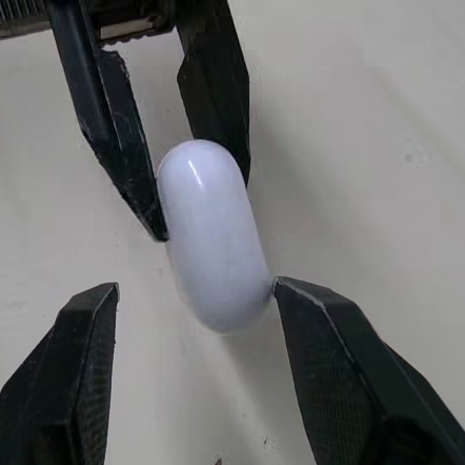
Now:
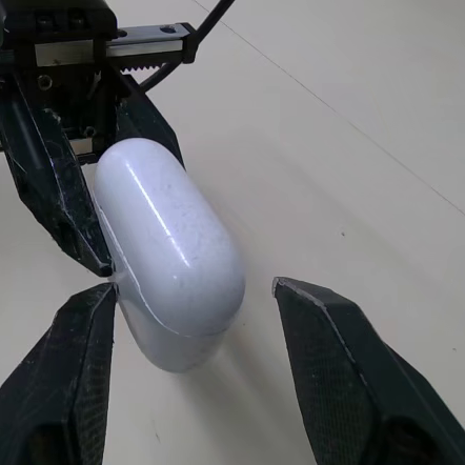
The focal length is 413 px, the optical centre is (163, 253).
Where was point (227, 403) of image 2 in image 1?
[273, 328]
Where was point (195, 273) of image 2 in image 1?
moved
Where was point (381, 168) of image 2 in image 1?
out of view
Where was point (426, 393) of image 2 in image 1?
on the gripper
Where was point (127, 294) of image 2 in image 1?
moved
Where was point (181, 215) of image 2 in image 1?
moved
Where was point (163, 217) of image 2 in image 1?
moved
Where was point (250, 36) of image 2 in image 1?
out of view
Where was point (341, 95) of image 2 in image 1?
out of view
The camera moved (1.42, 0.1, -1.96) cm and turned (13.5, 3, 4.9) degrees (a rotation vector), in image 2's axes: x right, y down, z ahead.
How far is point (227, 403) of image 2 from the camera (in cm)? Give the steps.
In image 1: (273, 328)
Lens distortion: small
With the camera's turn undone = (273, 328) rotated by (-13.5, -3, -4.9) degrees = (268, 423)
Shift in x = 268 − 227 = 41 px
Pixels from centre = 268 − 163 = 105 px
Depth = (focal length × move right − pixels from centre × move ahead) ÷ shift = (413 × 1.42 − 105 × (-1.96)) ÷ 41 = (586.46 − (-205.8)) ÷ 41 = 792.26 ÷ 41 = 19.3 cm
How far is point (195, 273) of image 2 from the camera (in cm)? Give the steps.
In image 1: it moved, so can't triangulate
Depth ≈ 8.4 cm
